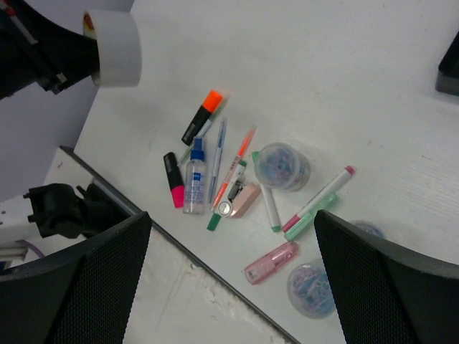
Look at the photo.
Q: L/R offset to the green pen @ x=330, y=200 from the tips?
A: Right: 12.0 cm
Q: Is the pink highlighter @ x=271, y=261 rightward of where the gripper currently is?
A: Yes
Q: By how much, and which way, is the orange pen @ x=249, y=136 off to the side of the gripper?
A: Right: 2.3 cm
Q: If I wanted my jaws lined up with the blue pen @ x=222, y=130, how far would I slide sideways?
A: Left: 2.0 cm
Q: What forward distance along the tool axis separates the fingertips from the orange pen @ x=249, y=136?
A: About 24.6 cm
